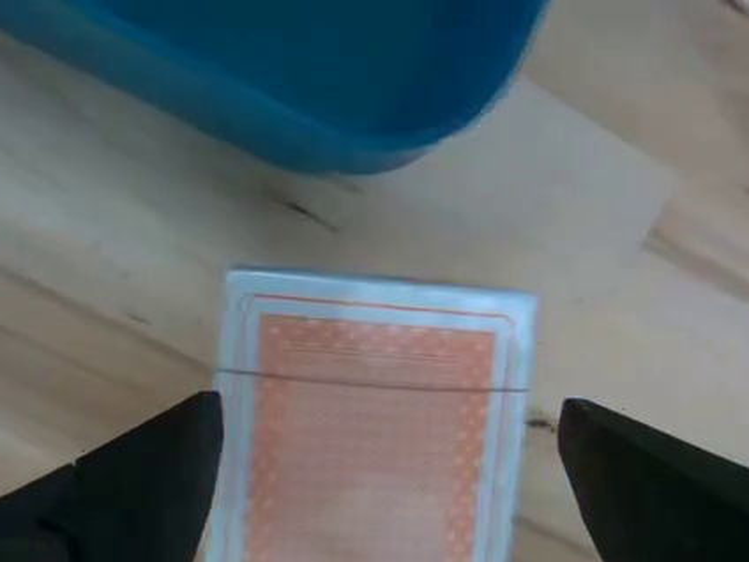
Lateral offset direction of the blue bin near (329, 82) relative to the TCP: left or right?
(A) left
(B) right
(A)

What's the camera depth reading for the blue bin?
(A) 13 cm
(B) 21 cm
(A)

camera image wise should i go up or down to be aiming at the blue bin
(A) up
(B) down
(A)

